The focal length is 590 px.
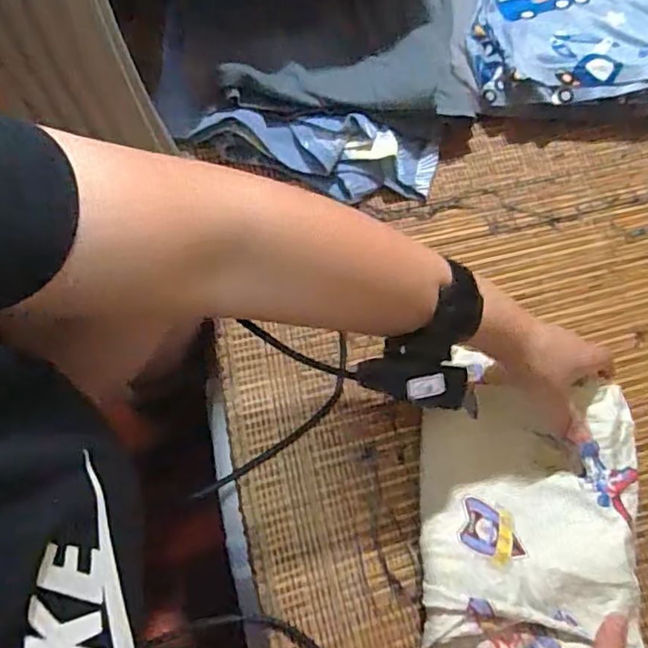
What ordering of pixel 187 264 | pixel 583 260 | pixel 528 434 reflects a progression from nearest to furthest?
1. pixel 187 264
2. pixel 528 434
3. pixel 583 260

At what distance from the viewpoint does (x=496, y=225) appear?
1.745 feet

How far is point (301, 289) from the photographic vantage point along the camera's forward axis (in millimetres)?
324

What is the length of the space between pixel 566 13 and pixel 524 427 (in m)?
0.40

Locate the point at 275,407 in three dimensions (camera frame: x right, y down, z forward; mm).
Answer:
(-36, 64, 474)

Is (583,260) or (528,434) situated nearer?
(528,434)

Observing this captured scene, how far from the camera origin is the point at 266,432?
1.535 feet

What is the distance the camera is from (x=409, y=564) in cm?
45.4

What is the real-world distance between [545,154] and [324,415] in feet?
1.08

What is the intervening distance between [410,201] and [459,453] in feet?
0.74

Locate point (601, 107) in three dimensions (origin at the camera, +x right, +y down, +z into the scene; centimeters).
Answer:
(27.5, -21.4, 54.0)

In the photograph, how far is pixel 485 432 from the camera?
1.543 feet

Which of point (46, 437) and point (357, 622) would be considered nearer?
point (46, 437)

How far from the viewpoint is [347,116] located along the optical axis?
49.4 cm

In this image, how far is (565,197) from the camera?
1.768 feet

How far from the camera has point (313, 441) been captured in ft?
1.54

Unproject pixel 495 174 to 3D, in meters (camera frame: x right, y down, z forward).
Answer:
(0.166, -0.144, 0.544)

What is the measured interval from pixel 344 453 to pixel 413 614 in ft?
0.41

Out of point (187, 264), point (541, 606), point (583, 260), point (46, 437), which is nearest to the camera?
point (46, 437)

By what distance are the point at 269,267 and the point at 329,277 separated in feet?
0.11

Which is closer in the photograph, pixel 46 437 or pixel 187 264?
pixel 46 437

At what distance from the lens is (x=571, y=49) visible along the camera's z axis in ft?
1.67

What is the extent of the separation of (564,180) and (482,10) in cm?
18.3
